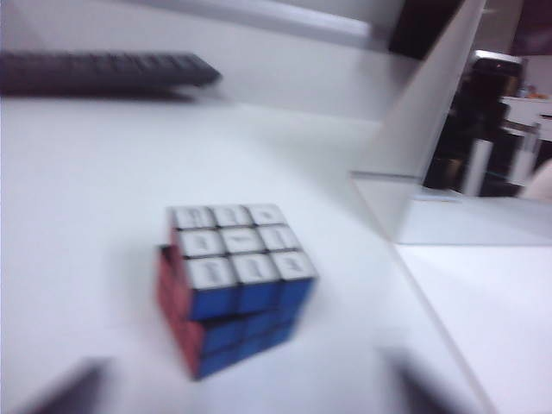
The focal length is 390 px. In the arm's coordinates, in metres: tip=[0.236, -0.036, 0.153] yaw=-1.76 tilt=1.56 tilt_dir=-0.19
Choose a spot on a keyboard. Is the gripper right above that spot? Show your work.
Keyboard: at (103, 69)
Spot straight below the gripper: below the picture
Error right in the picture ≈ -0.175 m
Error up in the picture ≈ 0.352 m
Picture right, in the arm's axes = (cos(yaw), sin(yaw)) = (cos(-1.76), sin(-1.76)) = (-0.188, -0.982)
Picture up, in the arm's axes = (-sin(yaw), cos(yaw)) = (0.982, -0.188)
Move = error right × picture right + error up × picture up = -0.175 × (-0.188, -0.982) + 0.352 × (0.982, -0.188) = (0.379, 0.106) m
New position = tip + move = (0.236, -0.036) + (0.379, 0.106) = (0.615, 0.070) m
Length of the move = √(0.379² + 0.106²) = 0.394 m
Lined up (within 0.02 m)? 0.394 ≥ 0.02, so no
